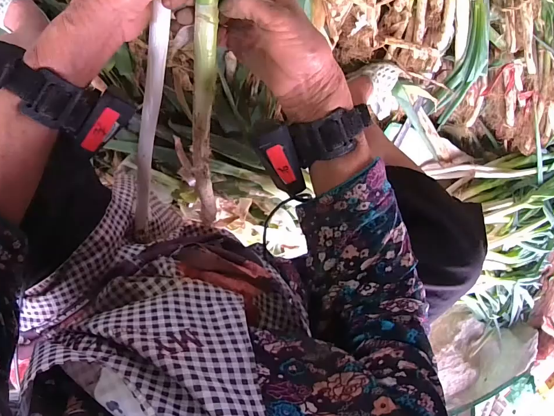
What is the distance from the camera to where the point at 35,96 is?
18.3 cm

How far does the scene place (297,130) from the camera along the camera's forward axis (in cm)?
31.0

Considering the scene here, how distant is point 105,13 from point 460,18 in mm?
837

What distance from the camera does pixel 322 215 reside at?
335mm

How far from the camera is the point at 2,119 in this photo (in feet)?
0.586

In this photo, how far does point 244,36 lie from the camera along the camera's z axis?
29.3 cm

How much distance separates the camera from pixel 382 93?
78.4 centimetres

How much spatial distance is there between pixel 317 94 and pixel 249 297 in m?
0.204

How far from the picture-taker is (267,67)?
0.289 metres

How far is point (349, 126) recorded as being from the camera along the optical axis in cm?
29.9

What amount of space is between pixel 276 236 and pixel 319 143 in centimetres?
48.6

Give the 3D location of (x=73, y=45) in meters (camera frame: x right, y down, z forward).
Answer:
(-0.126, -0.105, 0.183)

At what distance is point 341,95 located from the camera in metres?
0.291

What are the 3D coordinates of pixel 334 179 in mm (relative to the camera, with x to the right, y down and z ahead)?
(52, -24, 315)

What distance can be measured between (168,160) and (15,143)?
45.8 cm

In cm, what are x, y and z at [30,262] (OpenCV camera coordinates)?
(-22.8, 5.9, 27.7)

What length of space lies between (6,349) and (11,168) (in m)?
0.163
